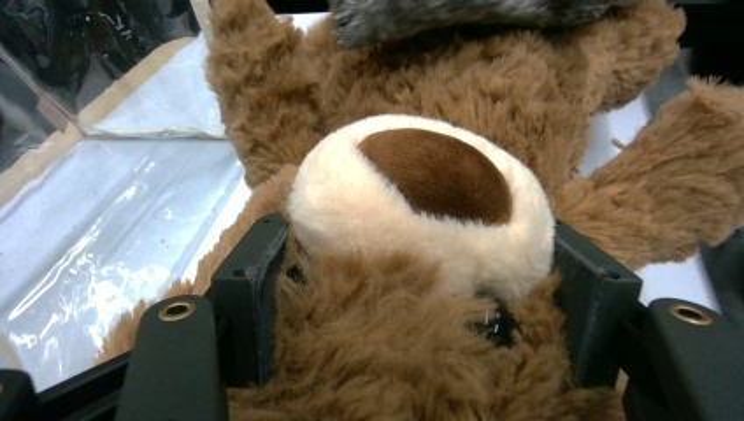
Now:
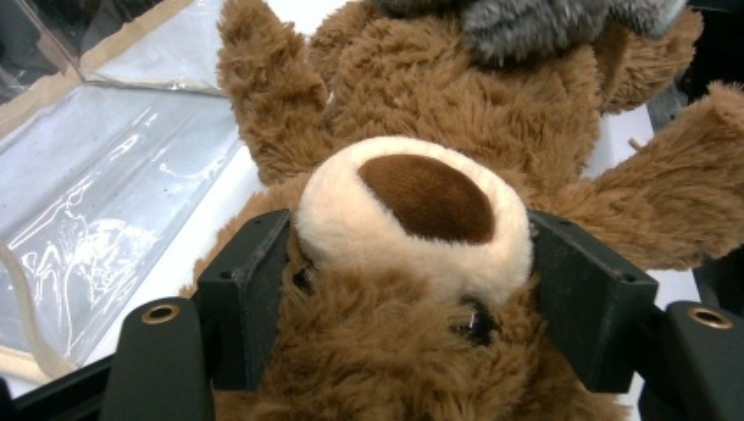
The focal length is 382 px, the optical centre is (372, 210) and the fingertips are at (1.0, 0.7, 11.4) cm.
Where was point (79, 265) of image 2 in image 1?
[83, 325]
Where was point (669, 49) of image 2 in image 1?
[653, 49]
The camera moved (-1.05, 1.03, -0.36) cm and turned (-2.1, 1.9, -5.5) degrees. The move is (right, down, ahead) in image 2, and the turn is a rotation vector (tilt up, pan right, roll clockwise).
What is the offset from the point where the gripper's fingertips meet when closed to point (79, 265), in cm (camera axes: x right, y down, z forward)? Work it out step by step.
In image 1: (83, 325)
Lens distortion: small
Without the rotation = (83, 325) rotated by (2.1, -1.9, 5.5) degrees = (56, 284)
Parallax in x = 56 - 79 = -23 px
Pixels from centre = 56 - 372 = -316 px
Depth = (focal length * move right - pixels from centre * move ahead) / parallax = (382 * (-1.05) - (-316) * (-0.36)) / (-23) = (-401.1 - 113.76) / (-23) = -514.86 / (-23) = 22.4 cm
Right of the camera = (x - centre x) * depth / focal length = (79 - 372) * 22.4 / 382 = -17.2 cm
Down from the camera = (y - centre y) * depth / focal length = (265 - 210) * 22.4 / 382 = 3.2 cm
Offset = (right, down, depth) - fingertips = (-17.2, 3.2, 22.4) - (1.0, 0.7, 11.4) = (-18.2, 2.5, 11.0) cm
Between the fingers? no
